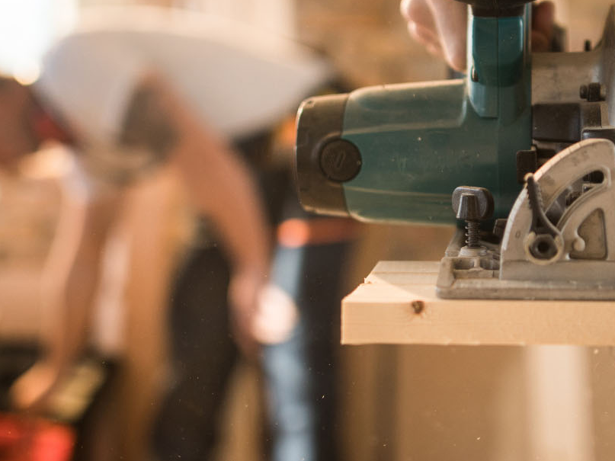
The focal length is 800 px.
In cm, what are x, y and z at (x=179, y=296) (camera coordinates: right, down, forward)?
(-37, 20, 254)

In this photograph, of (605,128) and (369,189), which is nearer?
(605,128)

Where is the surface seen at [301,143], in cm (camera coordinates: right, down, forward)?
(0, -8, 77)

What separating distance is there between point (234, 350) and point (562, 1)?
139cm

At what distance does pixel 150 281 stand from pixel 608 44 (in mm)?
2071

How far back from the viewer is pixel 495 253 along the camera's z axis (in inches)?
26.5

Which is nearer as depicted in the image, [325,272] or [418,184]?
[418,184]

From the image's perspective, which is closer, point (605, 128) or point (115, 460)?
point (605, 128)

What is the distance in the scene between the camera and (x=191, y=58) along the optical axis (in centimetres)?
227

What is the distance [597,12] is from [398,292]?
170cm

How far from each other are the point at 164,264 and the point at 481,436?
110 centimetres

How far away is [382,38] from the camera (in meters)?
2.28

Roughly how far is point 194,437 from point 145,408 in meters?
0.24

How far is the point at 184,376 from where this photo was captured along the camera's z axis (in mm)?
2603

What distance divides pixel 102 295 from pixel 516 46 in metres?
2.37

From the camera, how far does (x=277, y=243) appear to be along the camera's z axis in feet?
7.75

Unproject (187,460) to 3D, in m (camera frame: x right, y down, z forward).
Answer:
(-0.34, 0.69, 2.55)

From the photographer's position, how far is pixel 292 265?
231 cm

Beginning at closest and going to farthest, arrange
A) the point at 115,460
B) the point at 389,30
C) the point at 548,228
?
the point at 548,228, the point at 389,30, the point at 115,460

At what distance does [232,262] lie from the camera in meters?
2.40

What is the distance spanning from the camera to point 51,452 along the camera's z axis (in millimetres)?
2502

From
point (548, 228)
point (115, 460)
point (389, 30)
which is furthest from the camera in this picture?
point (115, 460)

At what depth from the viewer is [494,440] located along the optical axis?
6.93ft
